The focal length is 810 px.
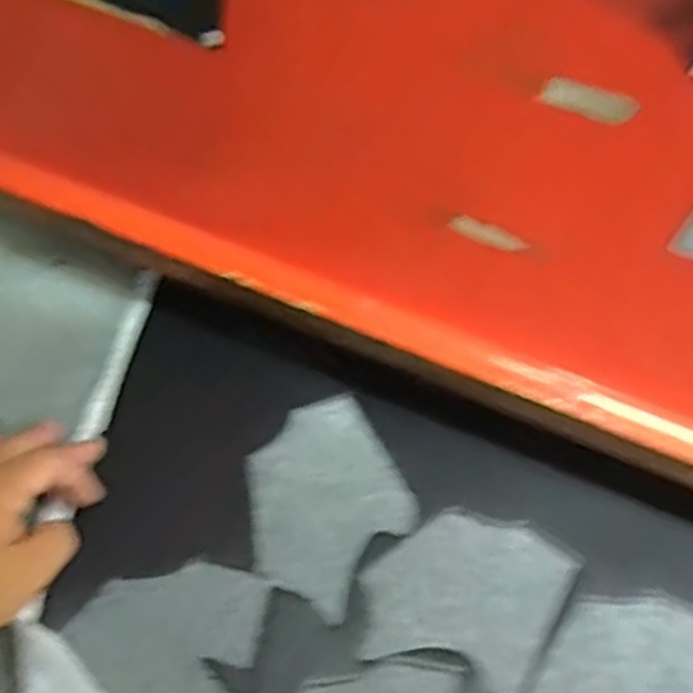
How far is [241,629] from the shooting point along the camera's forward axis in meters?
0.451

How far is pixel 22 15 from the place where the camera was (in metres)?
0.473

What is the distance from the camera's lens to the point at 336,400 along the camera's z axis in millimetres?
561

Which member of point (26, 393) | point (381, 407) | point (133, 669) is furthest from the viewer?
point (381, 407)

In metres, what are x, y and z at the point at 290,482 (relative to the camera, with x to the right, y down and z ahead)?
(-0.036, 0.088, 0.516)

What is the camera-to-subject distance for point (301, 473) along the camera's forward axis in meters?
0.522

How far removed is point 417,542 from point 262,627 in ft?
0.364

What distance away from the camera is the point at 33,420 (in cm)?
50.9

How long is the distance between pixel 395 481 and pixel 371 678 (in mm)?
130

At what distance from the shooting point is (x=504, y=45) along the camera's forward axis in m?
0.414

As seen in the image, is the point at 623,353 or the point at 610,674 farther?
the point at 623,353

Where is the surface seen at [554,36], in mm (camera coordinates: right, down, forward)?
(101, -151, 398)

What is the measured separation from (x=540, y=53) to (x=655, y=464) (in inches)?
10.69

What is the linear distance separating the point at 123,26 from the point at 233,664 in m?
0.359

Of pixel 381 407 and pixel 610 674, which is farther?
pixel 381 407

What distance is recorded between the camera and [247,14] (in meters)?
0.427

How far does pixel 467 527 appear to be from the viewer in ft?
1.698

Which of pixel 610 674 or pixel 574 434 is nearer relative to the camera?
pixel 610 674

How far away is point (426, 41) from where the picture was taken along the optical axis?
0.424 meters

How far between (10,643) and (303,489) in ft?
0.624

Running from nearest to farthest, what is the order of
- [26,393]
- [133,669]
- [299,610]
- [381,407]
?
[133,669], [299,610], [26,393], [381,407]

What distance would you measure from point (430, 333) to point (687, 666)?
10.16 inches

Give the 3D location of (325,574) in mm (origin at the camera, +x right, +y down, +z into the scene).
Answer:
(-13, 138, 483)
